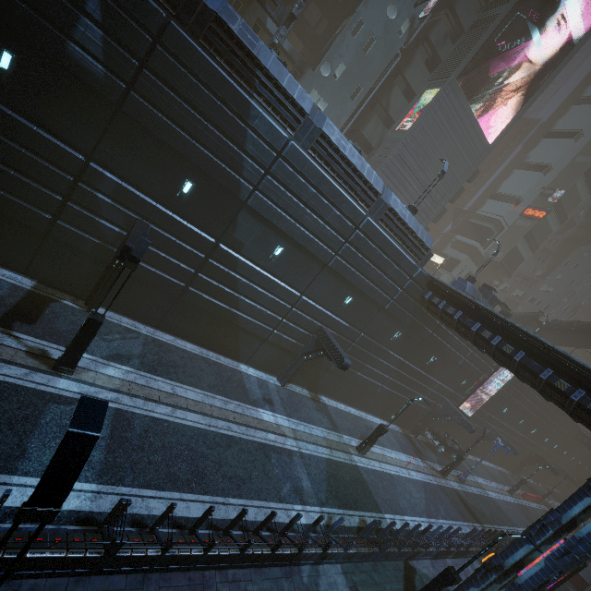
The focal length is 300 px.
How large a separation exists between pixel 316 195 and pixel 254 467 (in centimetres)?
1315

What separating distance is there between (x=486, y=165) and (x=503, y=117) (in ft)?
87.3

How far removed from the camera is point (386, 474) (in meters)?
19.7

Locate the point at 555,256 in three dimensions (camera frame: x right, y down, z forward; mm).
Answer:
(52506, -7927, 59688)

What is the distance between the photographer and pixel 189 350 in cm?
1650

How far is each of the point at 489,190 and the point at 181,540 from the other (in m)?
61.7

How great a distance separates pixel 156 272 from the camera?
1455 centimetres

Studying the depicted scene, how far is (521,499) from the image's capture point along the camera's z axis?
121 ft

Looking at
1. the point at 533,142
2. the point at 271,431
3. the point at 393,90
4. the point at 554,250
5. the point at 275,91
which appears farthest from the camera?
the point at 554,250

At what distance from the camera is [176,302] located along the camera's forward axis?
51.9ft

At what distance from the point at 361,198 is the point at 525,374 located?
490 inches

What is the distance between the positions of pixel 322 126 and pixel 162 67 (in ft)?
23.5

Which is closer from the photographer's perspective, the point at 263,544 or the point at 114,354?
the point at 263,544

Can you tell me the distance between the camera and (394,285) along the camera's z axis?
2002 centimetres

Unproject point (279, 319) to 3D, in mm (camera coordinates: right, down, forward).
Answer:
(-996, 1452, 18219)

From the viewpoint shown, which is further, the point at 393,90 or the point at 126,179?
the point at 393,90

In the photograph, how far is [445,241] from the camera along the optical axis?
174ft

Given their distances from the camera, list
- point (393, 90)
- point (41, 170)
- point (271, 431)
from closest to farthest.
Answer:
point (41, 170) → point (271, 431) → point (393, 90)

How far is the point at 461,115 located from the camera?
2780 centimetres

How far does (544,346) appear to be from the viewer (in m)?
14.3

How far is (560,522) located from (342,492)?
28.9 feet

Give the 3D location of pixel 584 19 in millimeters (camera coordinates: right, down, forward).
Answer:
(28748, -27372, 29344)
